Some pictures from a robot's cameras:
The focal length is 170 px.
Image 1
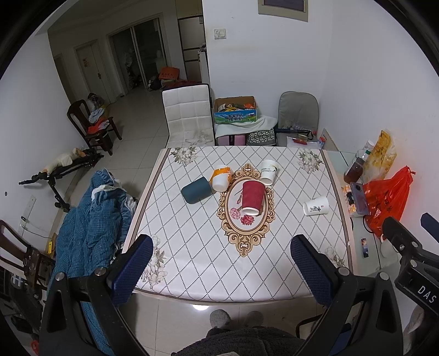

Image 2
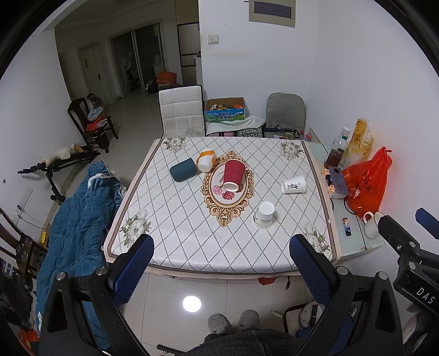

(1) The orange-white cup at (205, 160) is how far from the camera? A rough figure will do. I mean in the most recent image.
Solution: Around 728 mm.
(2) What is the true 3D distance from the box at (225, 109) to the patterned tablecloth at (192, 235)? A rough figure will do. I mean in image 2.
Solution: Estimated: 1131 mm.
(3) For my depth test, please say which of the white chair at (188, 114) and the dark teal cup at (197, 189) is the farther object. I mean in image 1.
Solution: Probably the white chair.
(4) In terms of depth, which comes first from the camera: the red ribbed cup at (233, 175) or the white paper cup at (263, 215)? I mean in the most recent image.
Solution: Looks like the white paper cup.
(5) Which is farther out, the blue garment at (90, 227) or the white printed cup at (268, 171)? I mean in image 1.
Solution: The blue garment is deeper.
